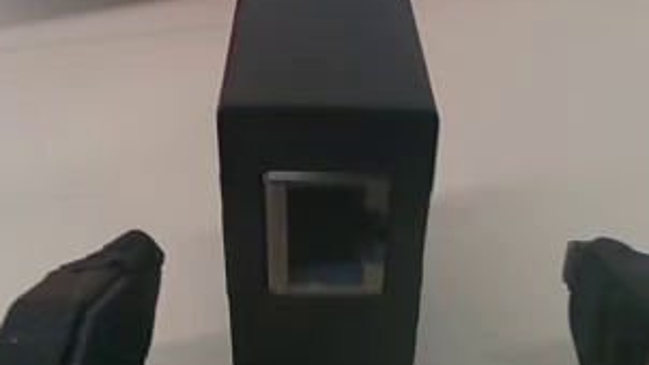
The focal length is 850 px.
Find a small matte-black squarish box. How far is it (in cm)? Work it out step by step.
Location: (327, 222)
Opposite edges: (224, 219), (426, 219)
Size in the image = 426 − 224 = 202 px
Physical size ≈ 2.0 cm
Distance from the camera = focal length × physical size / size in the image = 850 × 2.0 / 202 = 8.4 cm
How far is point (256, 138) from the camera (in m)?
0.081
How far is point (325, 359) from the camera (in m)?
0.090
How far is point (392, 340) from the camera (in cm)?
9.0
